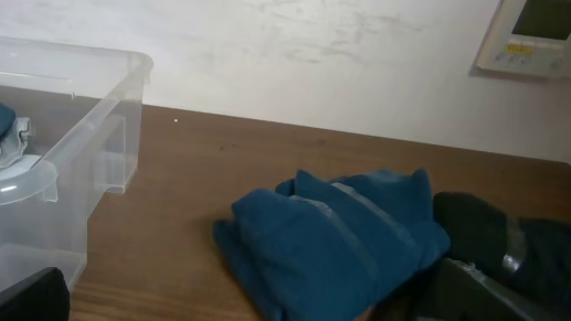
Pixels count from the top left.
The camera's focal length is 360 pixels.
> What forward distance along the approach axis separates the fingertips from the black garment at pixel <553, 276>?
1: 15.4 inches
2: 7.0 inches
2
> How far to the side of the end effector does the black garment at pixel <553, 276> lie?
1: right: 11.3 inches
2: left: 11.3 inches
1
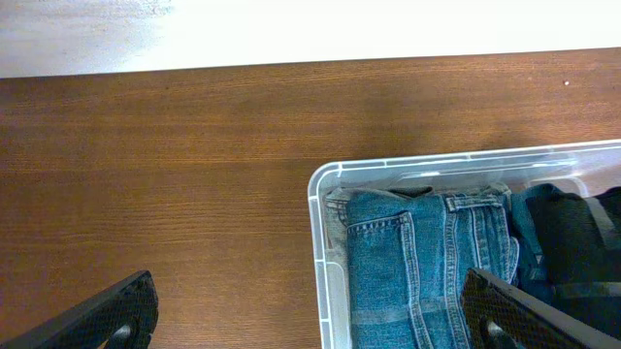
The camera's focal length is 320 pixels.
> What forward distance along the approach axis separates the fingertips from the black garment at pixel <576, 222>?
1: 12.8 inches
2: 6.9 inches
3: 23.5 inches
2
> How far to the side of the end effector does the black garment lie?
1: left: 9.9 inches
2: right: 9.9 inches
2
